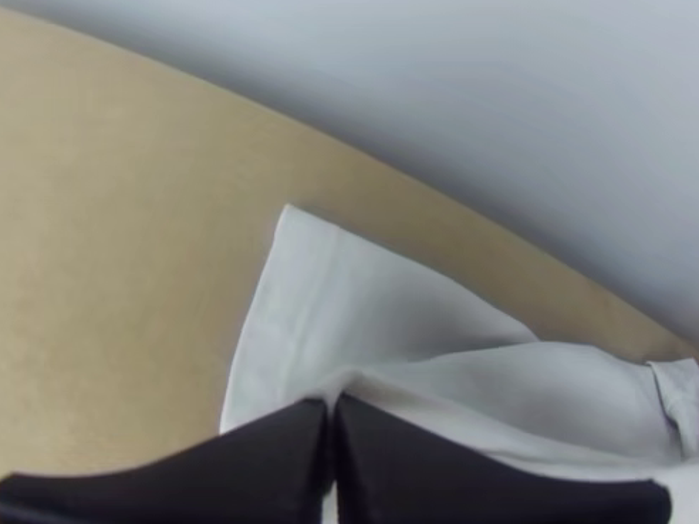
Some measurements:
Comparing the shirt located at (364, 298) with the spot at pixel (320, 168), the nearer to the camera is the shirt located at (364, 298).
Measured in 3D, the distance from the shirt located at (364, 298) to the spot at pixel (320, 168) is 8.4 cm.
The spot at pixel (441, 39) appears at a camera distance of 33.5 cm.
